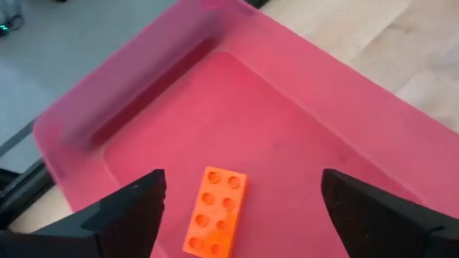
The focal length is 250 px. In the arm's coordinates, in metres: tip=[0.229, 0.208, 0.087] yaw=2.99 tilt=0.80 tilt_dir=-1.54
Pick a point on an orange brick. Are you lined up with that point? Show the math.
Orange brick: pixel (215, 213)
Where the gripper would land, going straight down: (256, 217)
Error right in the picture: about -0.028 m
Error up in the picture: about 0.000 m
Picture right, in the arm's axes = (cos(yaw), sin(yaw)) = (cos(2.99), sin(2.99)) = (-0.989, 0.151)
Picture up, in the arm's axes = (-sin(yaw), cos(yaw)) = (-0.151, -0.989)
Move = error right * picture right + error up * picture up = -0.028 * (-0.989, 0.151) + 0.000 * (-0.151, -0.989) = (0.028, -0.004) m
Goal = tip + move = (0.229, 0.208) + (0.028, -0.004) = (0.257, 0.204) m
Distance to move = sqrt(0.028^2 + (-0.004)^2) = 0.028 m
Lined up (within 0.02 m)? 0.028 >= 0.02, so no
